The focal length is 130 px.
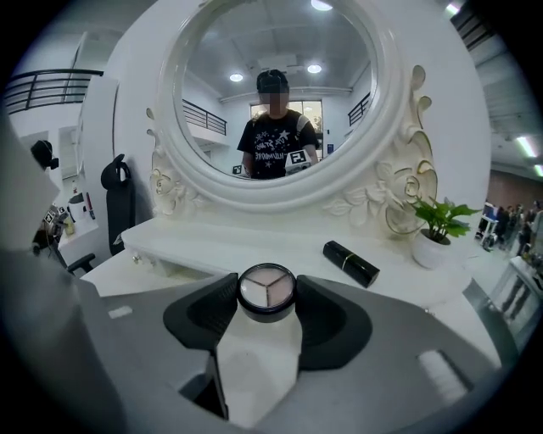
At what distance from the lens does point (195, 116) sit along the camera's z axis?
3361 mm

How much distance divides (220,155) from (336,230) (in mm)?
4727

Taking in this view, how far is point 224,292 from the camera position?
0.072 meters

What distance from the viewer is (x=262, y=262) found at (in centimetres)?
16.4

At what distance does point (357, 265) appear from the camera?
120 millimetres

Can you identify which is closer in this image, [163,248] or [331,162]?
[331,162]

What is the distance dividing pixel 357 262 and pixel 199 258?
207mm

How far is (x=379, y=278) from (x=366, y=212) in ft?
0.351

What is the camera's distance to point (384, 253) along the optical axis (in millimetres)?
155

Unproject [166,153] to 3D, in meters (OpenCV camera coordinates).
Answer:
(-0.234, -0.139, 0.230)

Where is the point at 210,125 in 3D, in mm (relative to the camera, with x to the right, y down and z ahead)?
(-2118, -3184, 3863)

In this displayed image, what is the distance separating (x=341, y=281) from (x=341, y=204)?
0.119 m

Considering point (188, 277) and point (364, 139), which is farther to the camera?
point (188, 277)

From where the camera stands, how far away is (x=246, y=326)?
15.2cm

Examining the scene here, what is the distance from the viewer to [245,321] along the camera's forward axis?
16.0 cm

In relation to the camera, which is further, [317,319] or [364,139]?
[364,139]

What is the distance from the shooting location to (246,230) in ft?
0.825
